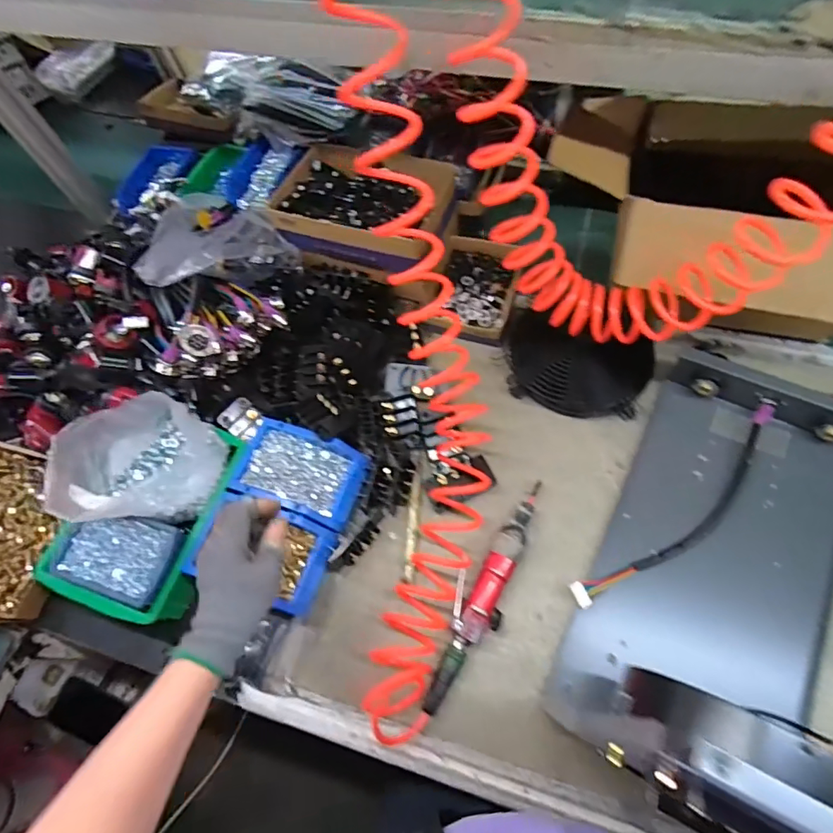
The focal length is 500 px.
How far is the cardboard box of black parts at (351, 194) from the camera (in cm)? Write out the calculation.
Endpoints: (275, 193), (446, 228)
True size: about 28.4 cm
Size in pixels = sqrt((446 - 275)^2 + (228 - 193)^2) = 175 px
Depth = focal length * true size / size in pixels = 500 * 28.4 / 175 = 81.1 cm
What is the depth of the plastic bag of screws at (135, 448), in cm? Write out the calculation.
Endpoints: (46, 456), (227, 456)
True size: about 21.8 cm
Size in pixels = 227 - 46 = 181 px
Depth = focal length * true size / size in pixels = 500 * 21.8 / 181 = 60.2 cm
